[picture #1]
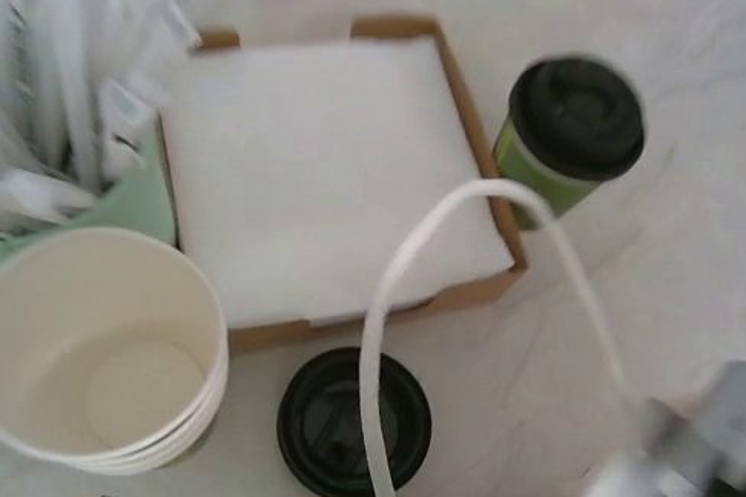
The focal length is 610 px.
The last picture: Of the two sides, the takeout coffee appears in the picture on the right.
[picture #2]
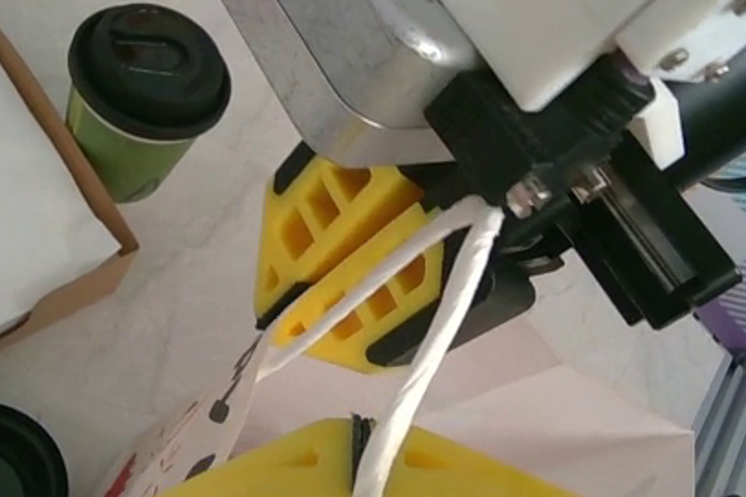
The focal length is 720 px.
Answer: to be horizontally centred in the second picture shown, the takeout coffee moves right.
